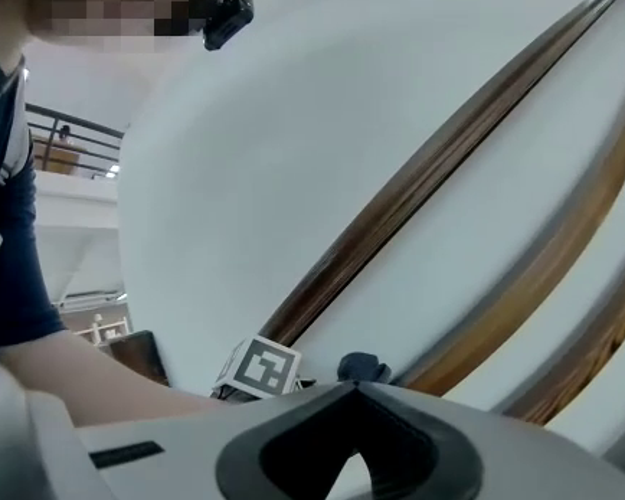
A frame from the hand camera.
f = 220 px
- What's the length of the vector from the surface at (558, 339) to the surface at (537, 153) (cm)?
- 32.4 cm.
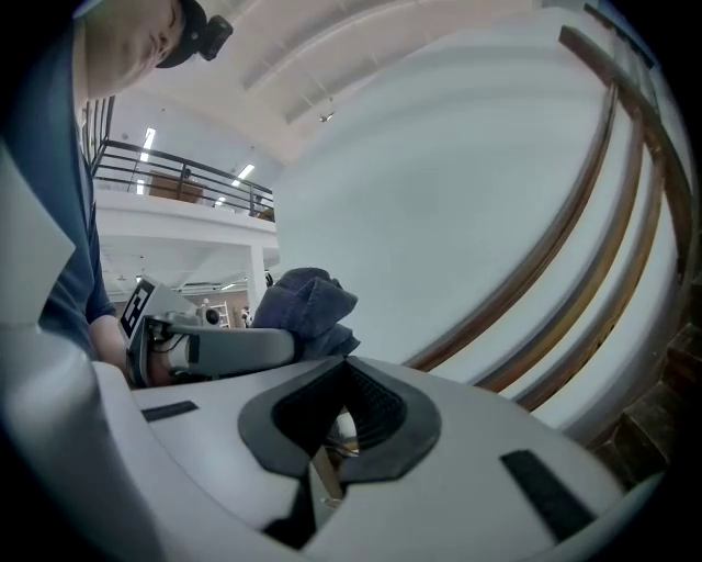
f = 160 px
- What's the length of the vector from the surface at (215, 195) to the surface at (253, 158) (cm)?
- 136.5 cm.
